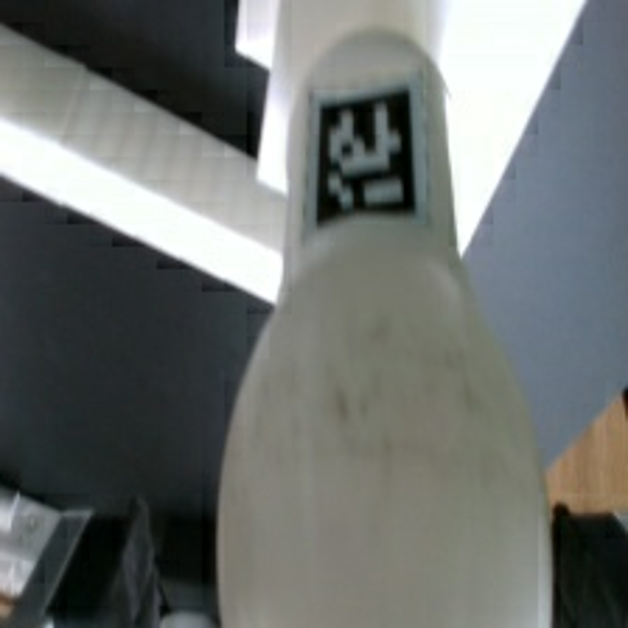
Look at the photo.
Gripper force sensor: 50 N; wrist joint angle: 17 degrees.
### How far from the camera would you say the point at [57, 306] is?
28.8 centimetres

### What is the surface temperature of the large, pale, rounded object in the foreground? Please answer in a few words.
The photo cannot show that.

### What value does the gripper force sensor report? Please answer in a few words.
50 N

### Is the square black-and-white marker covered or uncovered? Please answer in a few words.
It is uncovered.

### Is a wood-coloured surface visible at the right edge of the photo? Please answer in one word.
Yes

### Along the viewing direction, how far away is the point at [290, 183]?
10.2 centimetres

